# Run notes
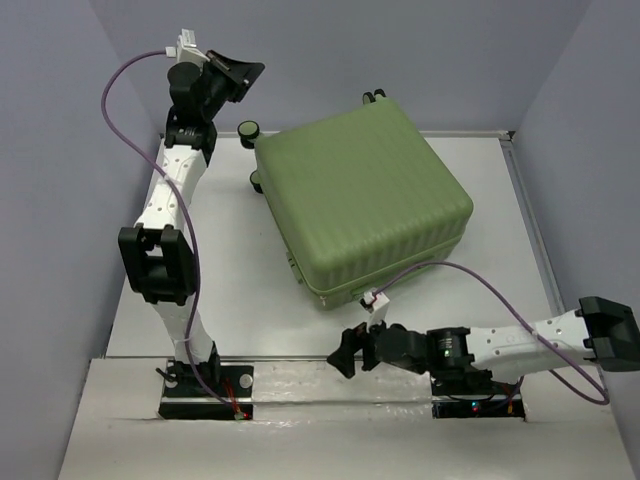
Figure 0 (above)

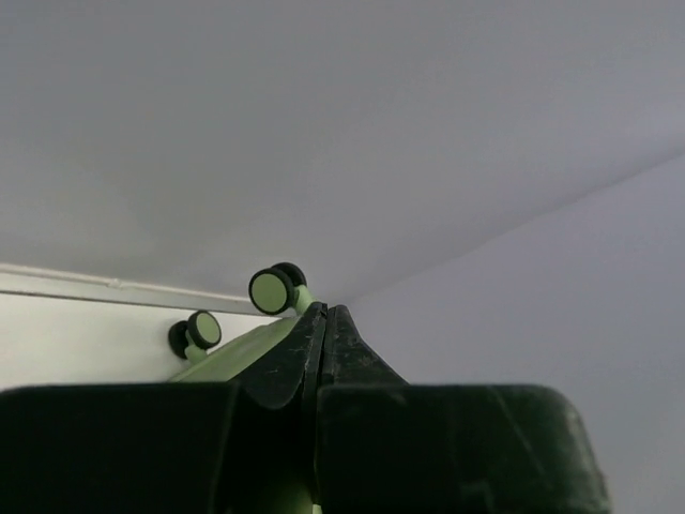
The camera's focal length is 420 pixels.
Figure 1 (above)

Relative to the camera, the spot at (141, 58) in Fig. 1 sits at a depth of 27.4 cm.
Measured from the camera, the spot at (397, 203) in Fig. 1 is 58.9 cm away.
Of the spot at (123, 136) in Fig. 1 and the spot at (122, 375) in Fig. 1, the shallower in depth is the spot at (123, 136) in Fig. 1.
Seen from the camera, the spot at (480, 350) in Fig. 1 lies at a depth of 84.8 cm.
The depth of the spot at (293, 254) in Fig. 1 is 65.0 cm.
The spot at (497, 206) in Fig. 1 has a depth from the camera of 70.7 cm.
